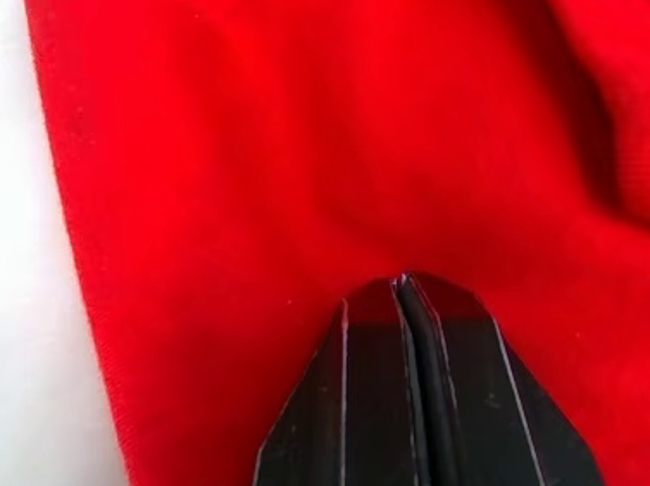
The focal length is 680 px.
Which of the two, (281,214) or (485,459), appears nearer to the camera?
(485,459)

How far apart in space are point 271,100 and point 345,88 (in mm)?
12

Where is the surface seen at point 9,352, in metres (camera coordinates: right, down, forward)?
(-0.044, 0.015, 0.096)

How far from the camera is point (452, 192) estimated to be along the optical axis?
98mm

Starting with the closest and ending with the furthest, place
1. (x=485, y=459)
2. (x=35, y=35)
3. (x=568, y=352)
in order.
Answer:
(x=485, y=459) → (x=568, y=352) → (x=35, y=35)

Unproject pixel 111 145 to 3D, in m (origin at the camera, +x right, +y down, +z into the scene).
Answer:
(-0.033, -0.015, 0.105)

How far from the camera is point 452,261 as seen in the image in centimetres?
9.6

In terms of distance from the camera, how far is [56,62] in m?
0.113

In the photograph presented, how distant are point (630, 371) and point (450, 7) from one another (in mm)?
67

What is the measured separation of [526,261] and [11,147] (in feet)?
0.271

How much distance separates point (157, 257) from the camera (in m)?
0.096

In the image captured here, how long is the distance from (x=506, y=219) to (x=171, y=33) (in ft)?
0.212

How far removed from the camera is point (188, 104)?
4.32 inches

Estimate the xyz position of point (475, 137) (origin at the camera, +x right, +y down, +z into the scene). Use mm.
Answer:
(23, -16, 102)

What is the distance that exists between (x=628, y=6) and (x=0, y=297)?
10.4cm

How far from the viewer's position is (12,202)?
0.346 feet

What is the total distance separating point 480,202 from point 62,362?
0.062 metres

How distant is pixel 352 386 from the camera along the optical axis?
0.218 feet

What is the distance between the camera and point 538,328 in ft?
0.294

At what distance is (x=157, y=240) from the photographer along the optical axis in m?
0.098

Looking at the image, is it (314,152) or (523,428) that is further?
(314,152)

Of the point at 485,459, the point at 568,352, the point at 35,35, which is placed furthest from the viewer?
the point at 35,35

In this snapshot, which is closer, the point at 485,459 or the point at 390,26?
the point at 485,459
